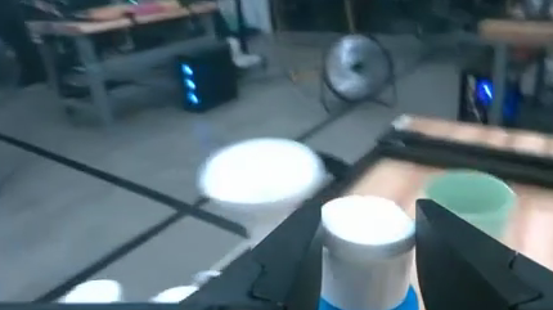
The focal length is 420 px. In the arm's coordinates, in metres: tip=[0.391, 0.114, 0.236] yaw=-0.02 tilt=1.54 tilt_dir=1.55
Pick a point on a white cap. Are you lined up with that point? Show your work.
White cap: at (367, 277)
Where the gripper would land if lowered straight down: (374, 218)
Gap right in the image ≈ -0.004 m
Gap up in the image ≈ -0.013 m
Image right, in the arm's axes = (cos(yaw), sin(yaw)) = (cos(-0.02), sin(-0.02)) = (1.000, -0.020)
Image up, in the arm's axes = (-sin(yaw), cos(yaw)) = (0.020, 1.000)
Move = gap right * image right + gap up * image up = -0.004 * (1.000, -0.020) + (-0.013) * (0.020, 1.000) = (-0.004, -0.013) m
Goal = tip + move = (0.391, 0.114) + (-0.004, -0.013) = (0.387, 0.101) m
Length of the move = sqrt((-0.004)^2 + (-0.013)^2) = 0.014 m
Lined up (within 0.02 m)? 0.014 < 0.02, so yes
